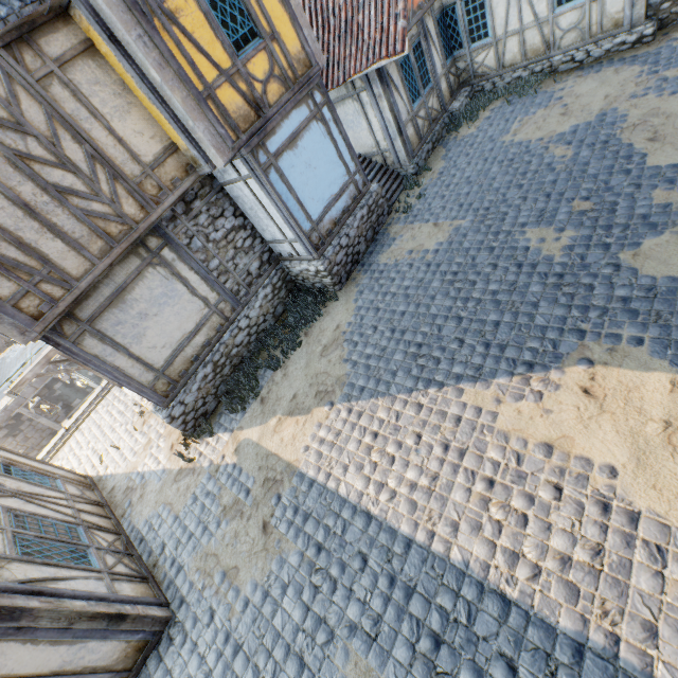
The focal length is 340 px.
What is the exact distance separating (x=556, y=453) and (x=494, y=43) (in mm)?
12970

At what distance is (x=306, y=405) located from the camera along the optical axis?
24.0ft

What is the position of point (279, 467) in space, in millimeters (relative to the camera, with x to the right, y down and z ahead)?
(-1179, 2535, 6676)

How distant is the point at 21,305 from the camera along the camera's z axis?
5.49 m

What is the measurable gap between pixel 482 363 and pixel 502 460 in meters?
1.68

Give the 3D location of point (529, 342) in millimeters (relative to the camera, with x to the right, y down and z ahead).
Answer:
(3217, 63, 5734)

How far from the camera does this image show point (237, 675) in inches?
191

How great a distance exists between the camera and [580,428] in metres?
4.64

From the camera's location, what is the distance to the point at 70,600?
484 cm

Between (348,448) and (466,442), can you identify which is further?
(348,448)

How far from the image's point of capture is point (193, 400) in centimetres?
827

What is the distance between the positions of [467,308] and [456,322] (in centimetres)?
38

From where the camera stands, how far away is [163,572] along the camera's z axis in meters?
6.50

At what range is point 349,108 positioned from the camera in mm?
10242

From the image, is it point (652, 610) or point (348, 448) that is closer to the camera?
point (652, 610)

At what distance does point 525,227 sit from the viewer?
7.36 meters

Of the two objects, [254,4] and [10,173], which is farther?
[254,4]

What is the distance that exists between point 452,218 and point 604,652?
823cm

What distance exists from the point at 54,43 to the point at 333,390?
743 centimetres

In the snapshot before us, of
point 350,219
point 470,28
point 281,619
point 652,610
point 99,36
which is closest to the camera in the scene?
point 652,610

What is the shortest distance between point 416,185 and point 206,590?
1131 centimetres

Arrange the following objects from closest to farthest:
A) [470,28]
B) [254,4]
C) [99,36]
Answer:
[99,36]
[254,4]
[470,28]

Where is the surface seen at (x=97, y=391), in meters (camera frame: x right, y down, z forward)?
(-8.91, 1.94, 12.53)
